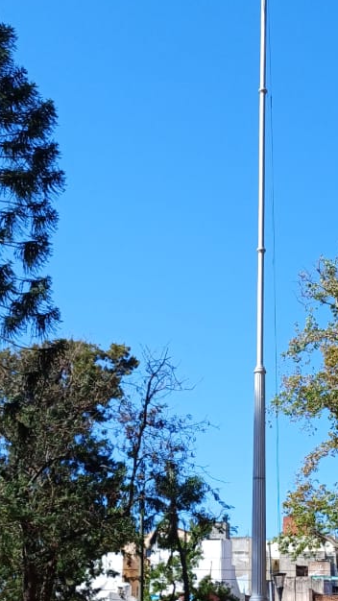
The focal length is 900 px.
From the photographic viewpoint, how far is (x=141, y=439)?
37078mm

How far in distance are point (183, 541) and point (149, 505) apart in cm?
913

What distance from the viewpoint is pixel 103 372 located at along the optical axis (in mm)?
38157

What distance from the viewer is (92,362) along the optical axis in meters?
39.4

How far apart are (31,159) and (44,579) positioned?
62.7ft

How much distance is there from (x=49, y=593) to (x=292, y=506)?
1100 centimetres

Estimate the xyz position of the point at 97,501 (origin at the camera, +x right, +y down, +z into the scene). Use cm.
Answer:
(-265, 745, 3308)

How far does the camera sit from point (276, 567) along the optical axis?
19.9 m

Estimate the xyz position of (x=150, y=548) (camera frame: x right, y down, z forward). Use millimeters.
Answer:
(-889, 11476, 40990)

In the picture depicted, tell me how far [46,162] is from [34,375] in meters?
4.72

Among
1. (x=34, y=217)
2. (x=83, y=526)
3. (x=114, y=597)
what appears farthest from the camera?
(x=114, y=597)

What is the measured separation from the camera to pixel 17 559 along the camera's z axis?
31.7 m

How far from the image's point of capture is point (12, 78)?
1931cm

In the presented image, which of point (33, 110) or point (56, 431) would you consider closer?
point (33, 110)

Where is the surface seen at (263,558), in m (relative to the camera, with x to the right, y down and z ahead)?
(1.28, 3.50, 11.94)

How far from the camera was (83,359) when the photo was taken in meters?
37.8

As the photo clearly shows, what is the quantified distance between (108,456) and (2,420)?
6.49 m

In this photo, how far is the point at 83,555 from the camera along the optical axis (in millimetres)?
33234

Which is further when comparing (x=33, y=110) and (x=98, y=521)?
(x=98, y=521)

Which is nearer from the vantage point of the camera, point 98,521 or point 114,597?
point 98,521

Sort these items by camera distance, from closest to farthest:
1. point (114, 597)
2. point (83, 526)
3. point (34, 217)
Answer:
point (34, 217) < point (83, 526) < point (114, 597)

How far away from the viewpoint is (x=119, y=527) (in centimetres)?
3265

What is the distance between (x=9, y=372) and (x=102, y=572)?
12115mm
